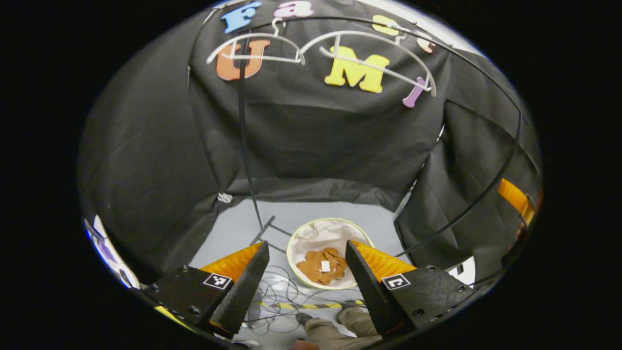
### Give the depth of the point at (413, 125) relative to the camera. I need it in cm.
79.6 centimeters.

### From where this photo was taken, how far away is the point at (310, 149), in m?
The camera is 0.999 meters from the point at (310, 149).

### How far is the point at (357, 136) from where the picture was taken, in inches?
It's 36.0 inches away.

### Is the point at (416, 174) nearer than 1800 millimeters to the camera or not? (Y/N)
Y

